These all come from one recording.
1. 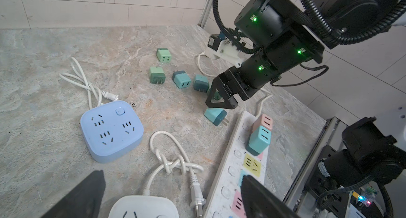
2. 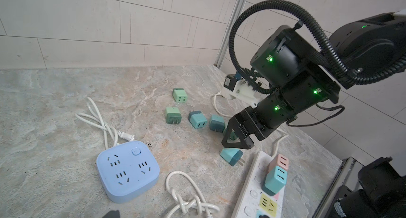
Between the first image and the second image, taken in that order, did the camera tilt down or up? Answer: up
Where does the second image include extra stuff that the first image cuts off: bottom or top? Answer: top
